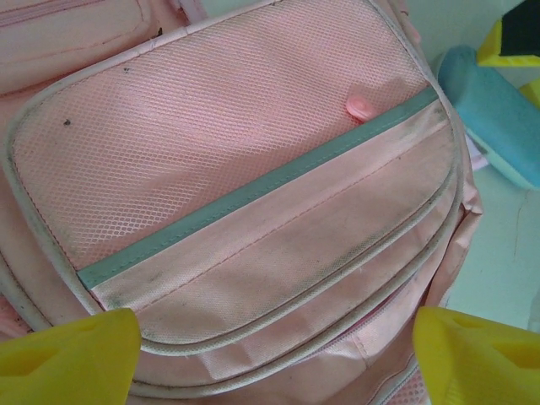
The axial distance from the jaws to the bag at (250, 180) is 8 centimetres.
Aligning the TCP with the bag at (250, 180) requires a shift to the left.
